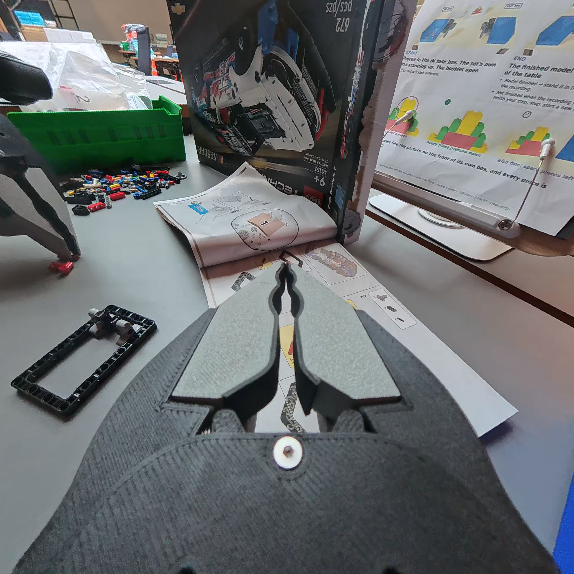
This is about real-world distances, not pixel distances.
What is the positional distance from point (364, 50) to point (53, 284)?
15.45 inches

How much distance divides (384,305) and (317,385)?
8.43 inches

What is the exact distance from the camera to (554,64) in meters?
0.248

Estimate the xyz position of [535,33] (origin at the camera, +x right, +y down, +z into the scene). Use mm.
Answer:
(265, -270, 257)

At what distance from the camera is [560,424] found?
0.184 metres

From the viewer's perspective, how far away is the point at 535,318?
0.869 feet

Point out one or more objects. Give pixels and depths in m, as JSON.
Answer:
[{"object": "stand", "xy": [444, 228], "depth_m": 0.394}, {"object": "open instruction booklet", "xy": [248, 223], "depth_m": 0.295}, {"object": "green bin", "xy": [99, 136], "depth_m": 0.469}]

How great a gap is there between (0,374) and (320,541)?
0.278m

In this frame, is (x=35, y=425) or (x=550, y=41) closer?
(x=35, y=425)

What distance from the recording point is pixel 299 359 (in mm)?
76

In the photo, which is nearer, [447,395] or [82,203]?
[447,395]

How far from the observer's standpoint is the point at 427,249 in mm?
354

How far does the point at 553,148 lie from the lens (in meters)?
0.250

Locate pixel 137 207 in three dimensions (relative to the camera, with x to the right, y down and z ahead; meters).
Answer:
(-0.249, -0.131, 0.399)

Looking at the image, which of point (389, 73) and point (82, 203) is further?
point (82, 203)

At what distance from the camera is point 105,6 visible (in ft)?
15.898

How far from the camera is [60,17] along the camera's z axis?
15.434 feet

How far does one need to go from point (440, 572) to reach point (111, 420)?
0.070 m
